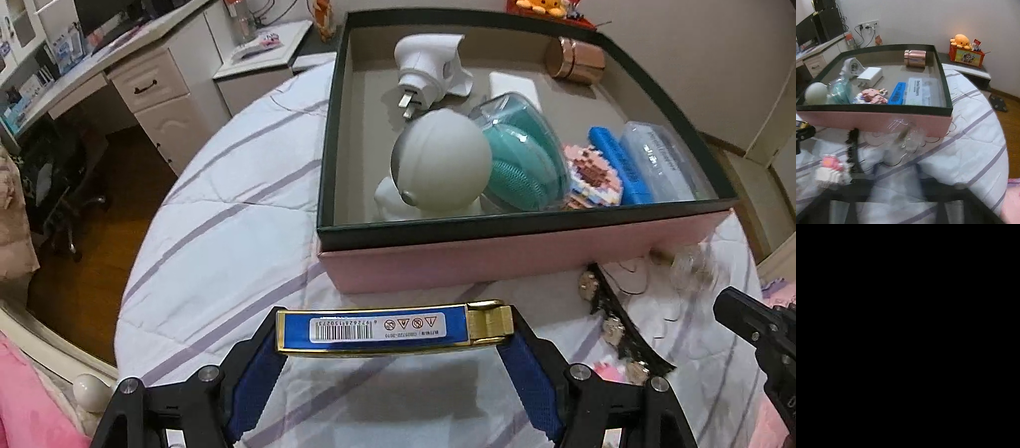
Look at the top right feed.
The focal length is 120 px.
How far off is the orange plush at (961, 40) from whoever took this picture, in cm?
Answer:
84.4
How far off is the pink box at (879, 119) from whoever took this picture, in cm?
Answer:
15.1
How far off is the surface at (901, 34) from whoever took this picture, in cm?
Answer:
106.9
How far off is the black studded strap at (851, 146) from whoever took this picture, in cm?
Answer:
15.2
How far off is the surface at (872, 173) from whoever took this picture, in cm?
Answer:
13.3
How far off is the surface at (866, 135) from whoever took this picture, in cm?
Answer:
17.3
